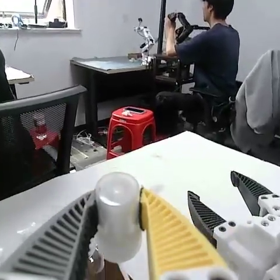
(1) From the camera's point of view, is the spot at [198, 67] or the white tabletop at pixel [184, 158] farther away?
Solution: the spot at [198, 67]
(2) How far does the white tabletop at pixel [184, 158] sit from the spot at [116, 141] in feet?
Solution: ~4.5 feet
(3) How far is the spot at [272, 250] from me, looking through this camera in feet?
Solution: ~0.6 feet
(4) Can you estimate how far the spot at [145, 96] is from the spot at [274, 58] in feet?
Solution: ~3.9 feet
(5) Report the depth value at the spot at [111, 155]. Measure in feet.
Solution: ~6.5 feet
(6) Say which is more distant from the camera: the spot at [116, 141] or the spot at [145, 96].
Solution: the spot at [145, 96]
(7) Find the depth of the spot at [25, 45]. Measure in feet.
Solution: ~6.4 feet
